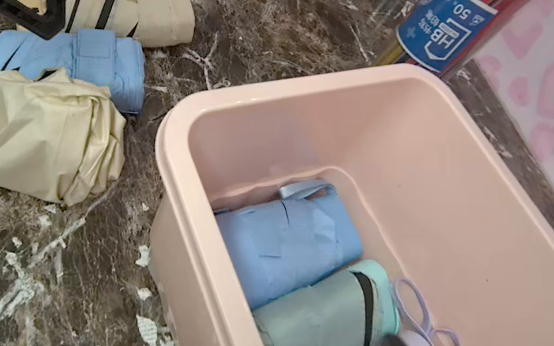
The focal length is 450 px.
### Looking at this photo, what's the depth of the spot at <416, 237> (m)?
0.358

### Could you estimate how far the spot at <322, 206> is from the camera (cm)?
36.8

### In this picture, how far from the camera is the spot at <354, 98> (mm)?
293

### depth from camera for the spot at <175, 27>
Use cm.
38.6

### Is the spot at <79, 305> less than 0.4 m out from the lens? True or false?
true

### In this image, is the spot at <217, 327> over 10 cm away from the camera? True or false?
true

